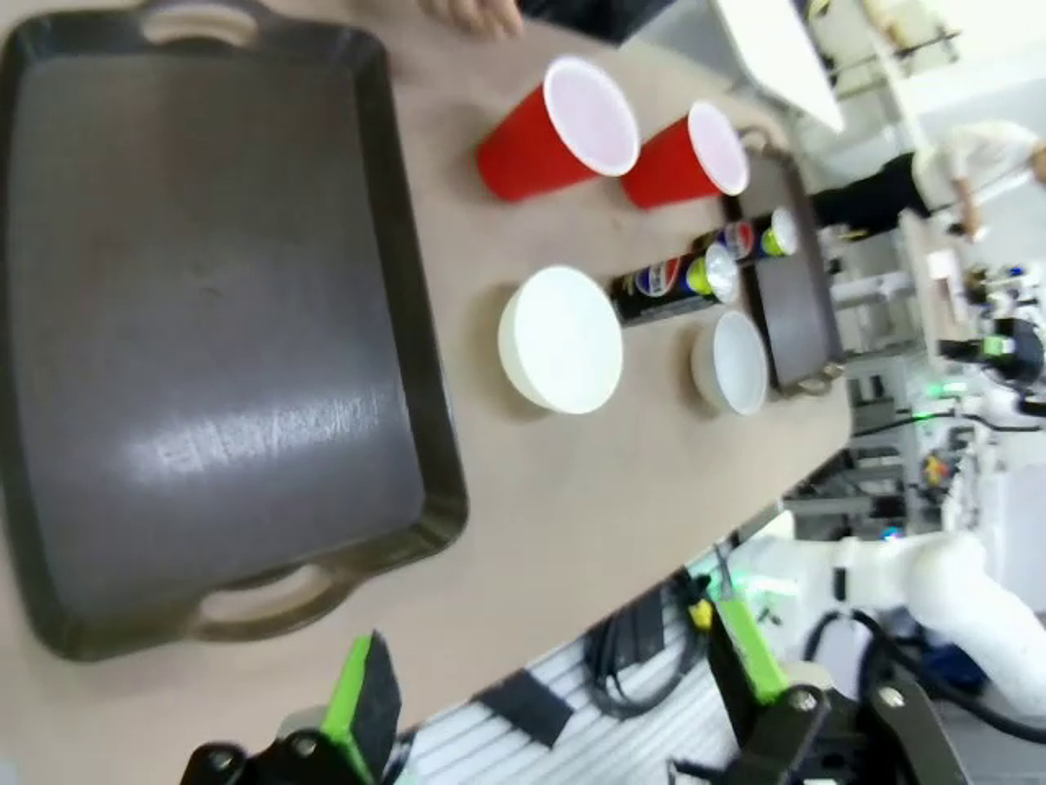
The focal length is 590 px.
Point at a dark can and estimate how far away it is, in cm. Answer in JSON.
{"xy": [692, 282], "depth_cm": 47.6}
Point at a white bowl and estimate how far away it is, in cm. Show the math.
Location: (561, 331)
Endpoints: (560, 267), (560, 411)
Size in the image = 411 - 267 = 144 px
Actual size ≈ 11.1 cm
Depth = focal length * actual size / size in the image = 590 * 11.1 / 144 = 45.5 cm
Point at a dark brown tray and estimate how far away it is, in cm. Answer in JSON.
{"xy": [226, 409], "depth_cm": 31.8}
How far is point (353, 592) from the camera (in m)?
0.329
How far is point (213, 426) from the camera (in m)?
0.312
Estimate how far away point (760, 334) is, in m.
0.738
